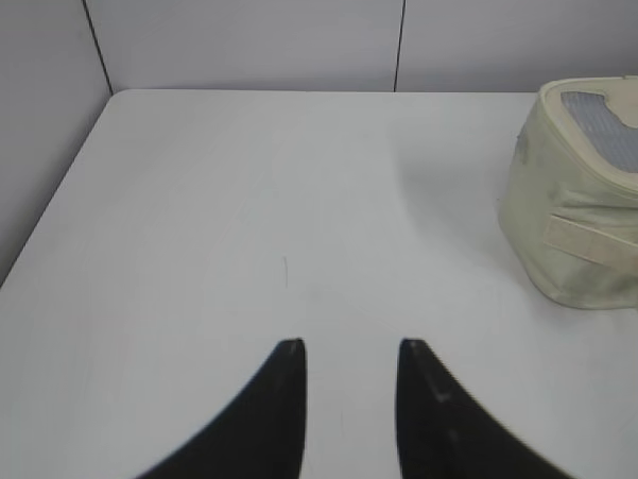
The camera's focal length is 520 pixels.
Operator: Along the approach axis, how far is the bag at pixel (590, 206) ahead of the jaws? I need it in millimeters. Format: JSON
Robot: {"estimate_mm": 258}
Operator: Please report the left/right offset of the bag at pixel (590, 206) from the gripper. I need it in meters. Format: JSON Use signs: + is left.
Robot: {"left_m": -0.174}
